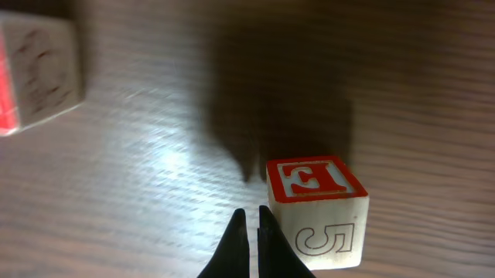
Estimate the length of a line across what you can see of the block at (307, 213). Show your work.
True size: about 3.1 cm
Opposite edges: (275, 216), (367, 210)
Size in pixels = sqrt((367 - 275)^2 + (216 - 210)^2) = 92 px
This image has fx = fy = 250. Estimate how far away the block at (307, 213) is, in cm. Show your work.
Distance = focal length * true size / size in pixels = 250 * 3.1 / 92 = 8.4 cm
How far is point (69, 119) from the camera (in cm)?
9.8
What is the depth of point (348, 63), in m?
0.092
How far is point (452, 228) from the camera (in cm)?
12.2
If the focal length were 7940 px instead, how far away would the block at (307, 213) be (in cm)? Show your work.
Distance = focal length * true size / size in pixels = 7940 * 3.1 / 92 = 267.5 cm
